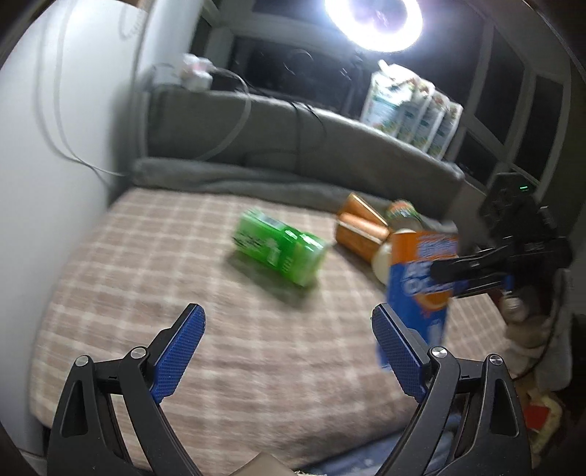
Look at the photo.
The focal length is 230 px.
**Question:** The bottle near [288, 250] — how wide is it in reality? (in centimetres) No need to be exact.
**Answer:** 6 centimetres

**Question:** Let me know the length of the bottle near [288, 250]. (in centimetres) No need to be exact.
**Answer:** 11 centimetres

**Question:** What is the distance between the camera and the bottle near [288, 250]? (in centimetres) No need to be exact.
**Answer:** 26 centimetres

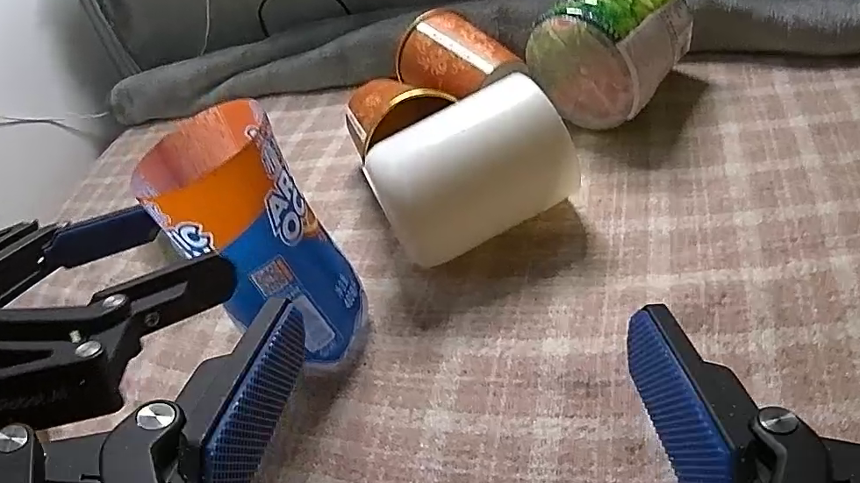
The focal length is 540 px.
**Question:** The white cup near [484, 163] — how wide is it in reality? (in centimetres) No need to be exact.
**Answer:** 7 centimetres

**Question:** Let me know the length of the white cup near [484, 163]. (in centimetres) No need to be exact.
**Answer:** 10 centimetres

**Question:** What is the distance between the camera and the orange-and-blue cup near [217, 182]? (in centimetres) No need to be exact.
**Answer:** 18 centimetres

